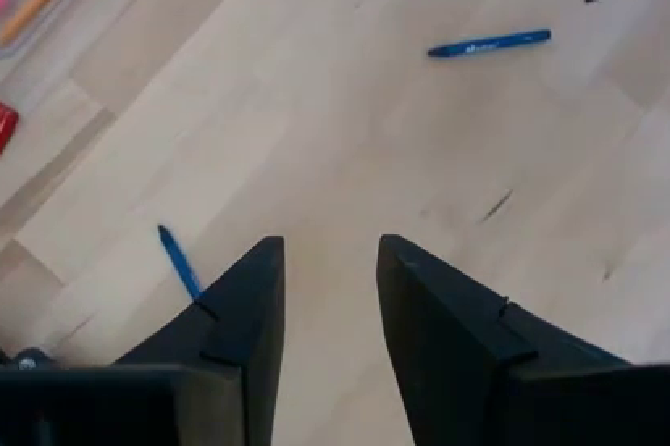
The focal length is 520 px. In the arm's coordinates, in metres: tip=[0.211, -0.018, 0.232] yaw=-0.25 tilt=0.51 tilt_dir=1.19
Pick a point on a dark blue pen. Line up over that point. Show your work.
Dark blue pen: at (536, 37)
Going straight down, the gripper lands at: (270, 259)
Gap right in the picture ≈ 0.189 m
Gap up in the picture ≈ 0.156 m
Picture right, in the arm's axes = (cos(yaw), sin(yaw)) = (cos(-0.25), sin(-0.25)) = (0.969, -0.247)
Picture up, in the arm's axes = (-sin(yaw), cos(yaw)) = (0.247, 0.969)
Move = gap right × picture right + gap up × picture up = 0.189 × (0.969, -0.247) + 0.156 × (0.247, 0.969) = (0.222, 0.104) m
Goal = tip + move = (0.211, -0.018) + (0.222, 0.104) = (0.433, 0.086) m
Length of the move = √(0.222² + 0.104²) = 0.245 m
Lined up to begin with (within 0.02 m)? 0.245 ≥ 0.02, so no
